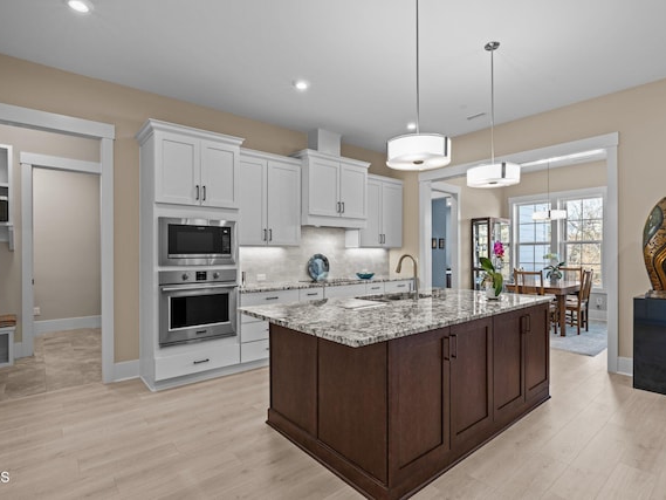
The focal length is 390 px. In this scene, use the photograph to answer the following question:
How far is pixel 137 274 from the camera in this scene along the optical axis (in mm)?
3979

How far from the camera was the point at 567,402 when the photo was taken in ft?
10.3

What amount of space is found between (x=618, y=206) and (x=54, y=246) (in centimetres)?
780

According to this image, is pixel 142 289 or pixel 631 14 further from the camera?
pixel 142 289

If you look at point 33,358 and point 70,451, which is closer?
point 70,451

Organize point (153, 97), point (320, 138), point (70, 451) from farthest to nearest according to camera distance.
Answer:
point (320, 138)
point (153, 97)
point (70, 451)

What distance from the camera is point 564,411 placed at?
2.97 meters

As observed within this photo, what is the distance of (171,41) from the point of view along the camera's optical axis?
10.1 feet

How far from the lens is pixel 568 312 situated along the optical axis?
22.3 ft

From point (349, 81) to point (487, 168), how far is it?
1.59 m

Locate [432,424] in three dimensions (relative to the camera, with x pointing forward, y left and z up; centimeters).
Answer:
(214, -56, -97)

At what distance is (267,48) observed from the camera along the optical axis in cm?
318

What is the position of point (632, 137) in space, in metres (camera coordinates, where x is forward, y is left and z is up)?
(3.81, -3.03, 1.14)

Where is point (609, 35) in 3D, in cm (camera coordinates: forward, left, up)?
(291, -213, 165)

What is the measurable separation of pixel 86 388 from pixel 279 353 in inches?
86.4

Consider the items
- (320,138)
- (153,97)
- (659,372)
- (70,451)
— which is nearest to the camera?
(70,451)

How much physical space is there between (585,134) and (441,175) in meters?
1.89

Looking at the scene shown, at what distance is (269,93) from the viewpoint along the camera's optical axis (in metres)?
4.04

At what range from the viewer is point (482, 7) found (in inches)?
103

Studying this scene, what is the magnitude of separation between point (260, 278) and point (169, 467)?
2694mm

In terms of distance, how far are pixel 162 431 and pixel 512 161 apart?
465cm

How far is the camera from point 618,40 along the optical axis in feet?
9.76

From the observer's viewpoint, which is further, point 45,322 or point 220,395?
point 45,322
